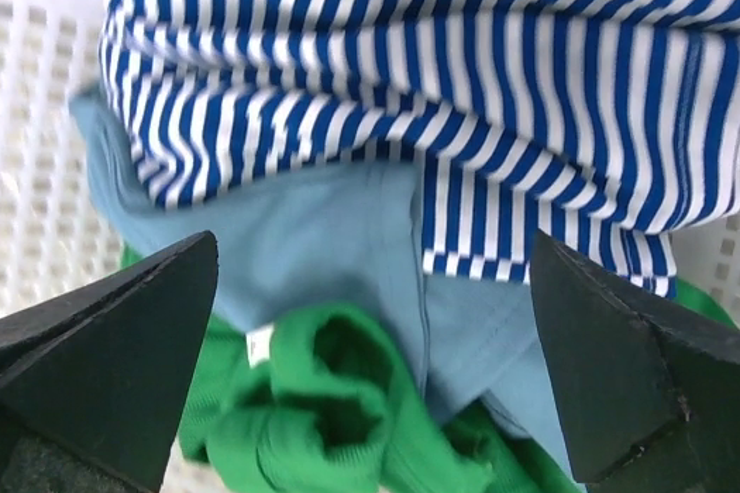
so is the small white label within 200 mm of the fingertips in a straight line or what?
yes

Would a person carrying the fabric at (568, 92) over to the small white label have to move it toward the right or the left side of the photo?
left

Can you tell me if the fabric at (568, 92) is right or left of the basket at (17, 237) in this shot?
right

For the small white label to reach the fabric at (568, 92), which vertical direction in the image does it need to move?
up

Starting at the basket at (17, 237) in the picture, would you move down or up to reach the small white label?
down

Suppose the gripper extends 100 mm forward. Do the fingertips end up short of the point level with the basket at (17, 237)?
no

